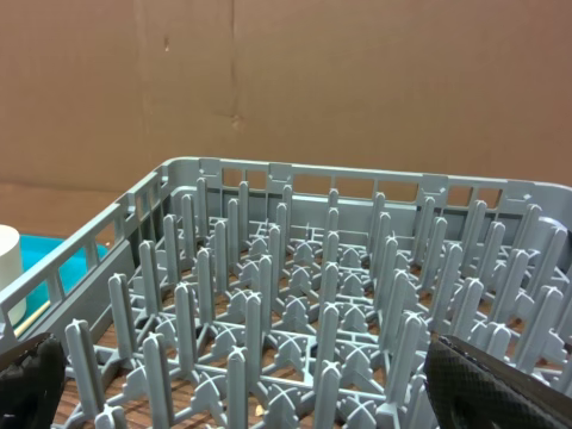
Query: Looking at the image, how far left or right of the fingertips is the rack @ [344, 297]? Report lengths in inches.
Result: right 3.9 inches
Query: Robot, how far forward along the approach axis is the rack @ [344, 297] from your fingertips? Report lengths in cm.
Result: roughly 24.7 centimeters
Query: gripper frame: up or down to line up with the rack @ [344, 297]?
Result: down
